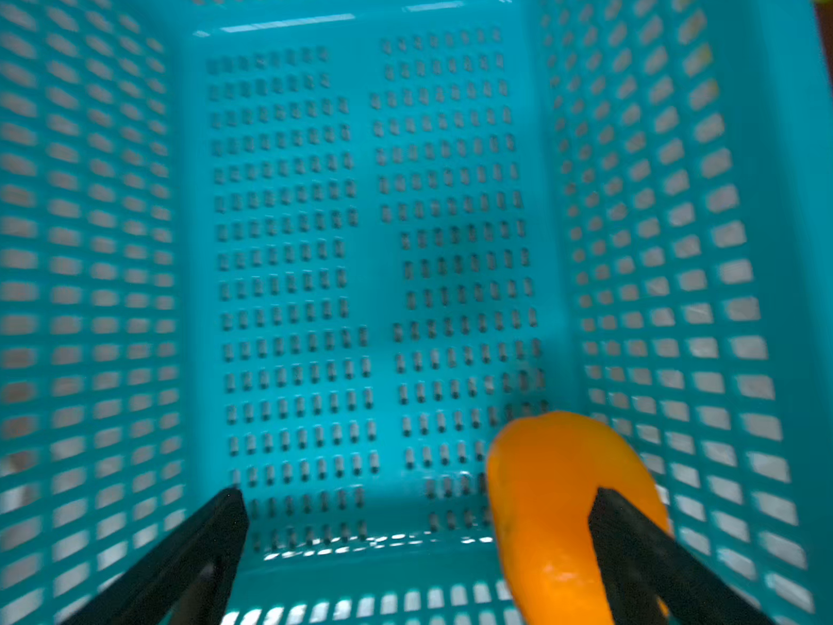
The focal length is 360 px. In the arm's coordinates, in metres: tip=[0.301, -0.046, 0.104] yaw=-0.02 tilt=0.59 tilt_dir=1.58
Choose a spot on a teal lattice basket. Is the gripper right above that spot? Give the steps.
Teal lattice basket: pixel (302, 231)
Where the gripper would land: (421, 434)
Error right in the image ≈ -0.066 m
Error up in the image ≈ 0.100 m
Image right, in the arm's axes = (cos(yaw), sin(yaw)) = (cos(-0.02), sin(-0.02)) = (1.000, -0.020)
Image up, in the arm's axes = (-sin(yaw), cos(yaw)) = (0.020, 1.000)
Move = error right × image right + error up × image up = -0.066 × (1.000, -0.020) + 0.100 × (0.020, 1.000) = (-0.064, 0.101) m
New position = tip + move = (0.301, -0.046) + (-0.064, 0.101) = (0.237, 0.055) m
Length of the move = √((-0.064)² + 0.101²) = 0.120 m
Lined up (within 0.02 m)? 0.120 ≥ 0.02, so no
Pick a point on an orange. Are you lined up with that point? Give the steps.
Orange: pixel (558, 455)
Where the gripper would land: (421, 434)
Error right in the image ≈ 0.051 m
Error up in the image ≈ 0.005 m (measured in the arm's xy plane; from this camera angle, the point appears below the landing spot)
Image right, in the arm's axes = (cos(yaw), sin(yaw)) = (cos(-0.02), sin(-0.02)) = (1.000, -0.020)
Image up, in the arm's axes = (-sin(yaw), cos(yaw)) = (0.020, 1.000)
Move = error right × image right + error up × image up = 0.051 × (1.000, -0.020) + 0.005 × (0.020, 1.000) = (0.051, 0.004) m
New position = tip + move = (0.301, -0.046) + (0.051, 0.004) = (0.352, -0.042) m
Length of the move = √(0.051² + 0.004²) = 0.051 m
Lined up (within 0.02 m)? 0.051 ≥ 0.02, so no
